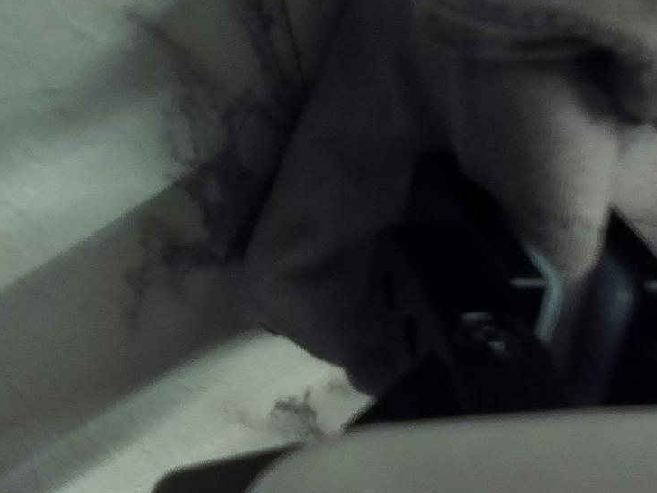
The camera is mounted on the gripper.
The point at x=619, y=318 is at a depth of 13 centimetres.
The distance between the lens and the point at x=479, y=312 is 13 centimetres.
Relative to the camera, the point at x=542, y=282 sits at a depth of 13 centimetres.
From the viewpoint of this photo, the point at x=26, y=56 is 14 centimetres away.
The camera sees the point at x=90, y=368 at a depth of 21 centimetres.
